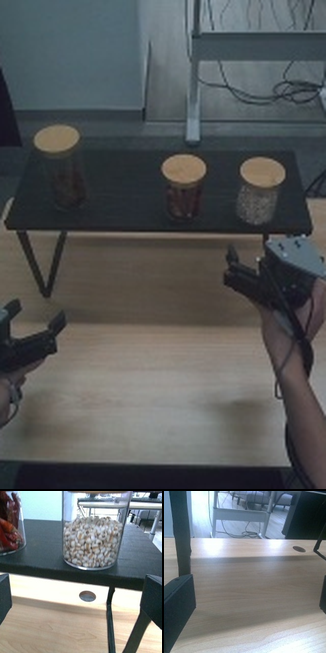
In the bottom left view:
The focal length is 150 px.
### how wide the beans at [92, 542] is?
Just about 53 millimeters.

